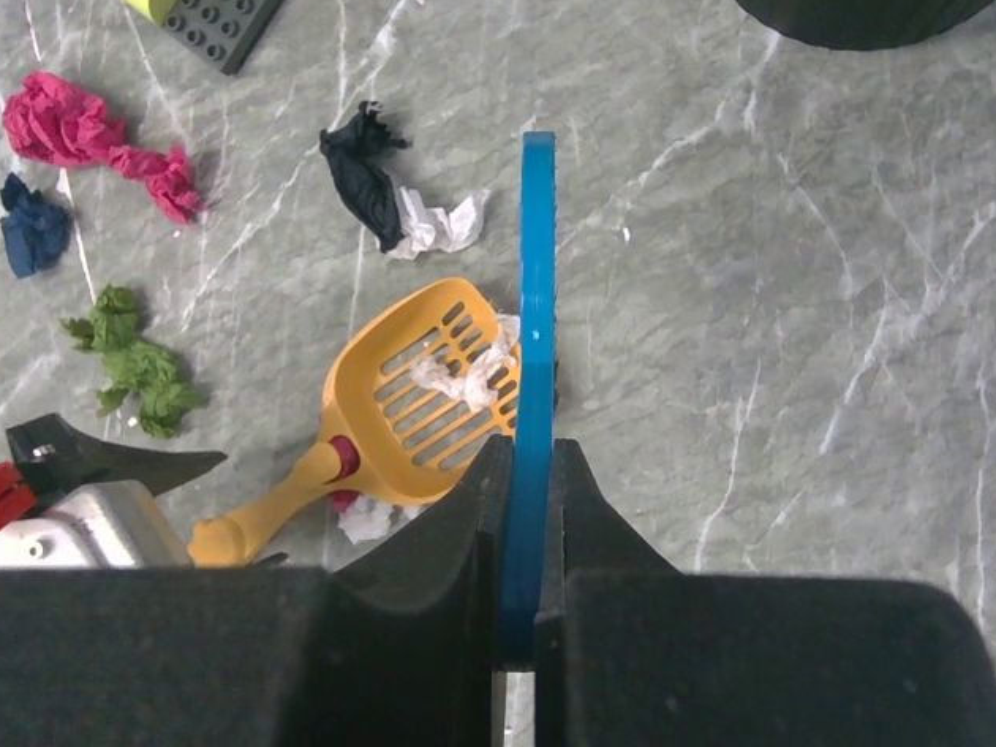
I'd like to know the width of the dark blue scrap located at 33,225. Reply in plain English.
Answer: I'd say 4 centimeters.
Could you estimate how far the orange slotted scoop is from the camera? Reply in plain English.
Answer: 40 centimeters or so.
